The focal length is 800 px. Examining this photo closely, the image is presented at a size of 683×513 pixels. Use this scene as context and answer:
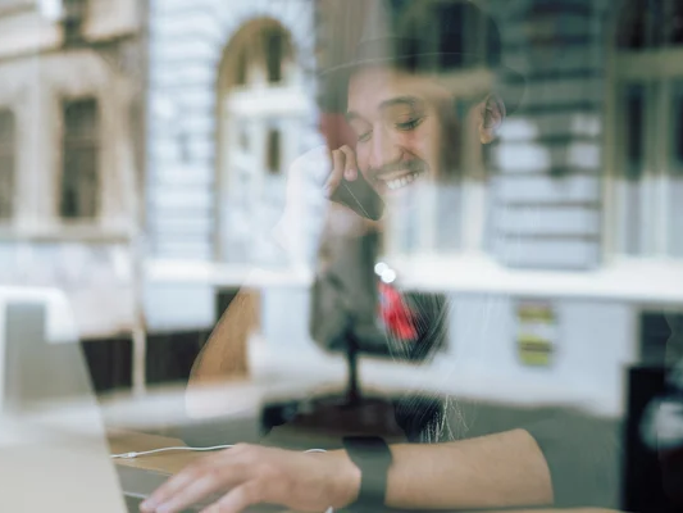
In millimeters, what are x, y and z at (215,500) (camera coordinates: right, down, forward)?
(-74, 144, 469)

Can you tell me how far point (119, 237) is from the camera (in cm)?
622

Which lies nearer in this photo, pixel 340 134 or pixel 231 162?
pixel 340 134

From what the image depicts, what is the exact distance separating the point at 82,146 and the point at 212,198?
2.13 metres

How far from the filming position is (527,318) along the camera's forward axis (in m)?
3.80

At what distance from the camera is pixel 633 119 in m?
4.02

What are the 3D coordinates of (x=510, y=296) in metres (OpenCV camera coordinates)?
(0.73, 0.17, 3.46)

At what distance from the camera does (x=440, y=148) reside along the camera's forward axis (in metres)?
0.80

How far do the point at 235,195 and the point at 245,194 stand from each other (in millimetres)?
76

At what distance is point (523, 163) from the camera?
401 centimetres

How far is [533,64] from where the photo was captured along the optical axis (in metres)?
3.99

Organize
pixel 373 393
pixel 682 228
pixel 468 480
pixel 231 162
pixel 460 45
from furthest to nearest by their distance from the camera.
pixel 231 162
pixel 682 228
pixel 460 45
pixel 373 393
pixel 468 480

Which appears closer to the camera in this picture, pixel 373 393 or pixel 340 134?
pixel 340 134

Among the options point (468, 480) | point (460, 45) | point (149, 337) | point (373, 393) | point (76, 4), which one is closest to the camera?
point (468, 480)

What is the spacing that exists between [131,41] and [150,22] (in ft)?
0.81

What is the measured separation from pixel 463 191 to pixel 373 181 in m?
3.76

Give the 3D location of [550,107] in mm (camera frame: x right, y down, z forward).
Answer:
(1031, -737, 3967)

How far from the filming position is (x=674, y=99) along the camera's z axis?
3929 mm

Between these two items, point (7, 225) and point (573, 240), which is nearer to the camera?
point (573, 240)

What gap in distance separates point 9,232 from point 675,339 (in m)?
5.58

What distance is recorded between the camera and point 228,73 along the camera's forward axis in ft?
17.7

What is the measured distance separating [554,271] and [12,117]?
5.34 meters

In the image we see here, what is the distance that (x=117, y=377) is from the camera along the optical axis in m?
4.02
